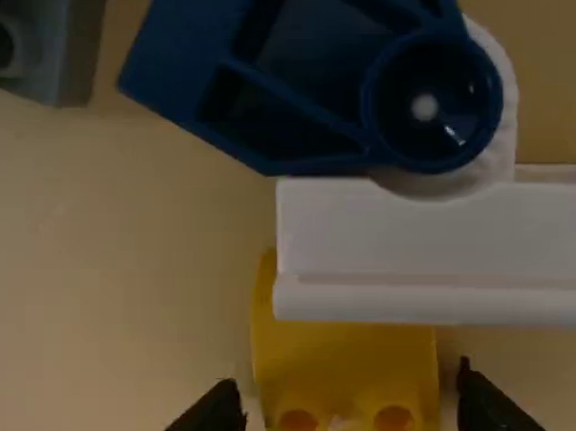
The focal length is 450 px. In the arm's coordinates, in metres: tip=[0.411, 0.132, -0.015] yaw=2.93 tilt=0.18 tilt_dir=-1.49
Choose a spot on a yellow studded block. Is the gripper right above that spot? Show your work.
Yellow studded block: at (350, 398)
Where the gripper would land: (350, 399)
Gap right in the picture ≈ 0.001 m
Gap up in the picture ≈ 0.011 m
Picture right, in the arm's axes = (cos(yaw), sin(yaw)) = (cos(2.93), sin(2.93)) = (-0.978, 0.210)
Picture up, in the arm's axes = (-sin(yaw), cos(yaw)) = (-0.210, -0.978)
Move = gap right × picture right + gap up × picture up = 0.001 × (-0.978, 0.210) + 0.011 × (-0.210, -0.978) = (-0.003, -0.011) m
Target = tip + move = (0.411, 0.132) + (-0.003, -0.011) = (0.408, 0.121) m
Length of the move = √((-0.003)² + (-0.011)²) = 0.011 m
Lined up (within 0.02 m)? 0.011 < 0.02, so yes
